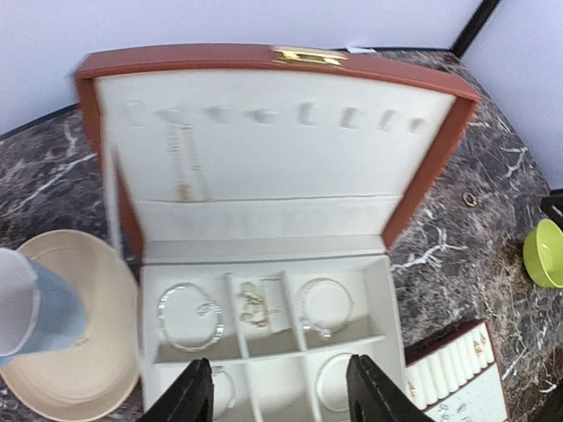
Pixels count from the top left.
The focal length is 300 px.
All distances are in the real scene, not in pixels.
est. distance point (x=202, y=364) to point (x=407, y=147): 18.8cm
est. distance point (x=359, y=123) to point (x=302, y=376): 23.7cm
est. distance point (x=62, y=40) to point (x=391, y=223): 45.4cm
